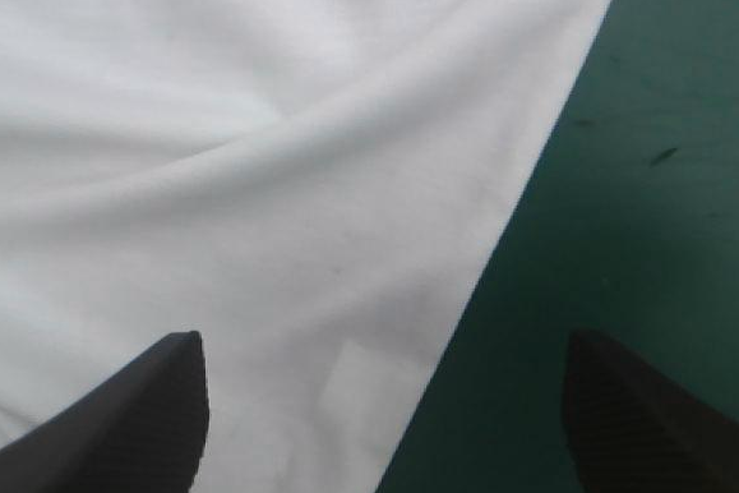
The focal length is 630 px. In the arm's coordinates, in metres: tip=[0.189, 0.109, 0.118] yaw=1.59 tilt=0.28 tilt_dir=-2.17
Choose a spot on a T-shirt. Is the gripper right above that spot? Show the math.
T-shirt: pixel (222, 127)
Spot straight below the gripper: (414, 307)
Offset right in the image ≈ -0.050 m
Offset up in the image ≈ 0.044 m
Image right, in the arm's axes = (cos(yaw), sin(yaw)) = (cos(1.59), sin(1.59)) = (-0.019, 1.000)
Image up, in the arm's axes = (-sin(yaw), cos(yaw)) = (-1.000, -0.019)
Move = offset right × image right + offset up × image up = -0.050 × (-0.019, 1.000) + 0.044 × (-1.000, -0.019) = (-0.043, -0.051) m
New position = tip + move = (0.189, 0.109) + (-0.043, -0.051) = (0.146, 0.058) m
Distance to move = √((-0.043)² + (-0.051)²) = 0.067 m
Lined up (within 0.02 m)? 0.067 ≥ 0.02, so no
